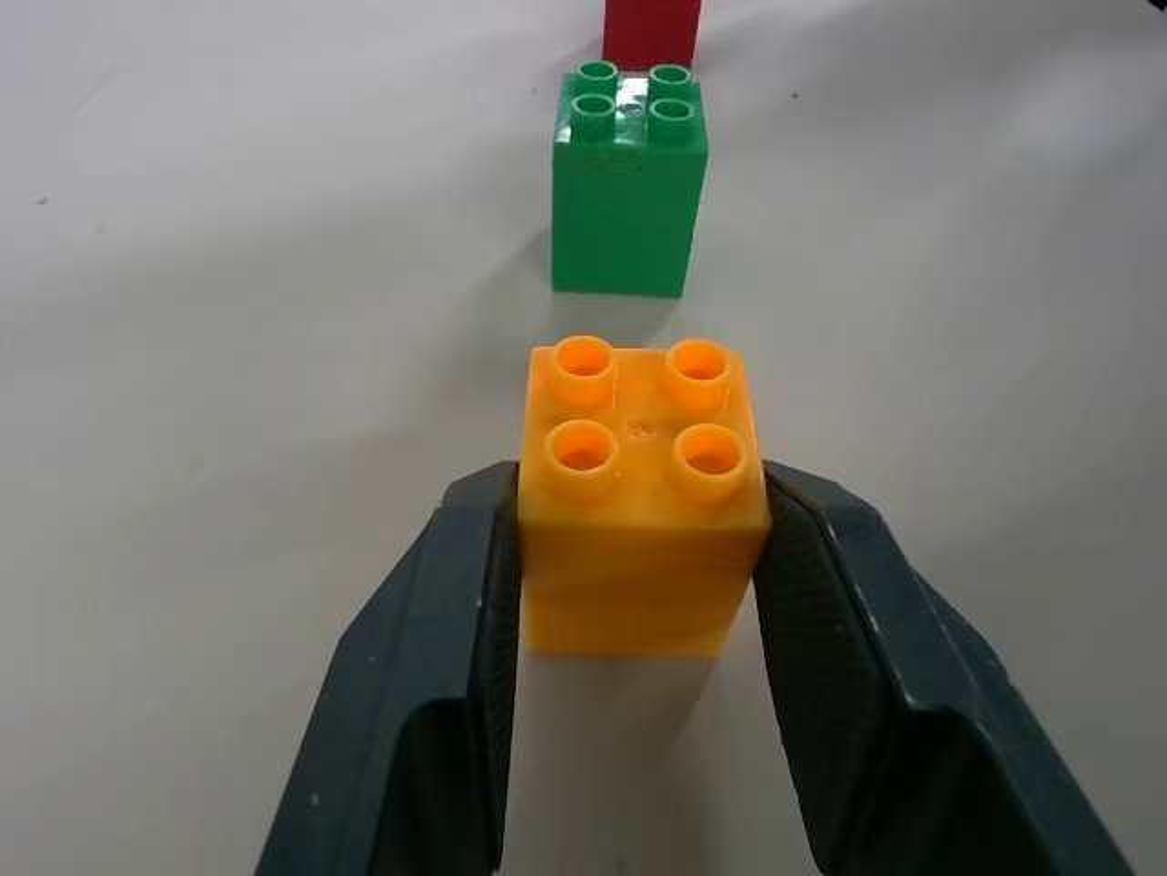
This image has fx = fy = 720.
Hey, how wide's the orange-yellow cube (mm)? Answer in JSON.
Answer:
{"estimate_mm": 30}
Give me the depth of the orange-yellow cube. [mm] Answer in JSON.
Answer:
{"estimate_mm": 89}
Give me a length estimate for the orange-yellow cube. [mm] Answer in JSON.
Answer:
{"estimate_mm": 46}
